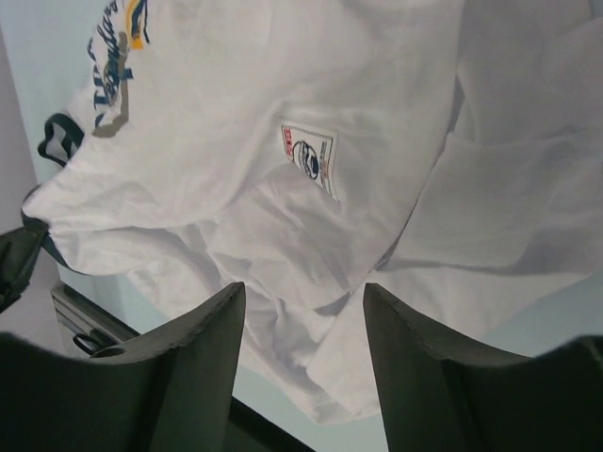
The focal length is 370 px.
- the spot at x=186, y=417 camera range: 8.1 cm.
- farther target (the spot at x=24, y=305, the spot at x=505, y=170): The spot at x=24, y=305.
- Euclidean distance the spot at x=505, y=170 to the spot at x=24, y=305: 86.9 cm.
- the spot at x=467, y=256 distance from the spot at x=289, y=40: 15.8 cm.
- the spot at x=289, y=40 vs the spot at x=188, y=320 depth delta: 11.6 cm.
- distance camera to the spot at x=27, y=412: 3.9 cm.
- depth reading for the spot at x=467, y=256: 19.3 cm.
